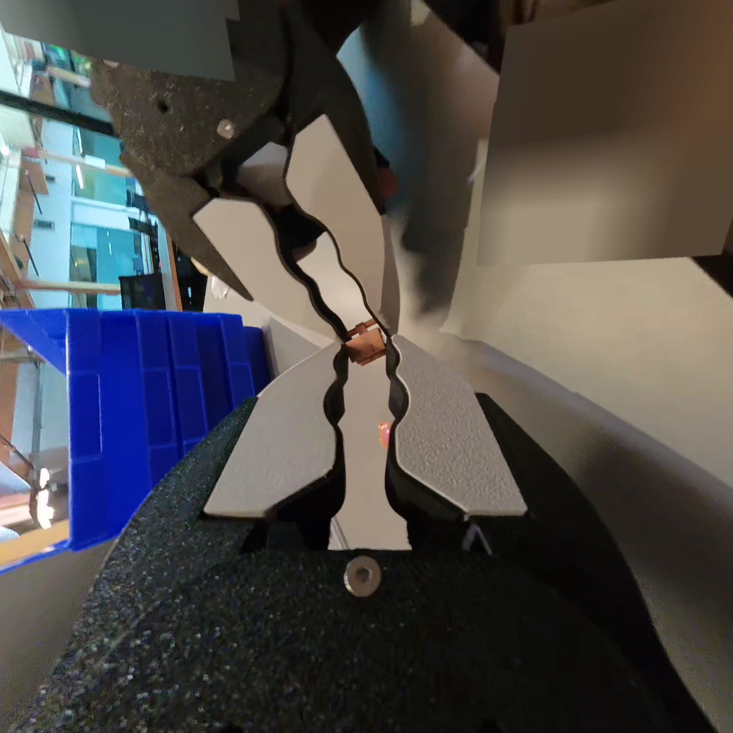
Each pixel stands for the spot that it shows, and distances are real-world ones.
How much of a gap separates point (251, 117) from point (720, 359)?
165mm

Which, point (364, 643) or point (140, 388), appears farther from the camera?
point (140, 388)

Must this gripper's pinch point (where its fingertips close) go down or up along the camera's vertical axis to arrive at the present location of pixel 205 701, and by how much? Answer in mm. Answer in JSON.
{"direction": "down", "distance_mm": 51}

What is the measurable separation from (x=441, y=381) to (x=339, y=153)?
9.5 centimetres

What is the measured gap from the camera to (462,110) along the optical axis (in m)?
0.140

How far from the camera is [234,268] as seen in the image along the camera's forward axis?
134 millimetres

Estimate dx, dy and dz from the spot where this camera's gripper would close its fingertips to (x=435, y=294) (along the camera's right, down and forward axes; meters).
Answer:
(0.037, -0.028, 0.017)

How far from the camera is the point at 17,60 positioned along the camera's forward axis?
4.451 meters

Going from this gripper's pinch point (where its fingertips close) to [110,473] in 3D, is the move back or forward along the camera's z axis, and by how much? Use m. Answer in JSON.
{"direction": "forward", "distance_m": 0.113}

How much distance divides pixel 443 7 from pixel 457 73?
44 millimetres

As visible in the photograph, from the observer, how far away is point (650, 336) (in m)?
0.094

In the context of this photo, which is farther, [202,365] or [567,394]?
[202,365]

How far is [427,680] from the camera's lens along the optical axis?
4.0 cm

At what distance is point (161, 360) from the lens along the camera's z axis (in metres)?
0.304

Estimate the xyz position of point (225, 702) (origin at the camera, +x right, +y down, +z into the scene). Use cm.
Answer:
(-1.7, 4.2, 3.8)

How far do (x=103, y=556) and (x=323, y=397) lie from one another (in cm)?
63.4

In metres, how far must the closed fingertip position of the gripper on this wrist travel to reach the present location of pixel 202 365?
0.253

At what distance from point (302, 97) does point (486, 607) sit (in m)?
0.155

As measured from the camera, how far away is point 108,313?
0.297 metres

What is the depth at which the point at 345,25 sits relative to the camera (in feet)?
0.567

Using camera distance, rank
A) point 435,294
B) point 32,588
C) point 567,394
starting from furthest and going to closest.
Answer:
point 32,588, point 435,294, point 567,394

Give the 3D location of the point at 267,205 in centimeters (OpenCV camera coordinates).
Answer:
(-4.8, -7.8, 14.9)

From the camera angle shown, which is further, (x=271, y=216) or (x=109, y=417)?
(x=109, y=417)

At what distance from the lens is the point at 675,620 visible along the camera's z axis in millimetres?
94

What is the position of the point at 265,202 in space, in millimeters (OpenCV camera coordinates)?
(-49, -79, 148)

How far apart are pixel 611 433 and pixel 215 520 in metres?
0.121

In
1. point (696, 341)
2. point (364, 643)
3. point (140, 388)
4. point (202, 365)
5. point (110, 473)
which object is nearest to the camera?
point (364, 643)
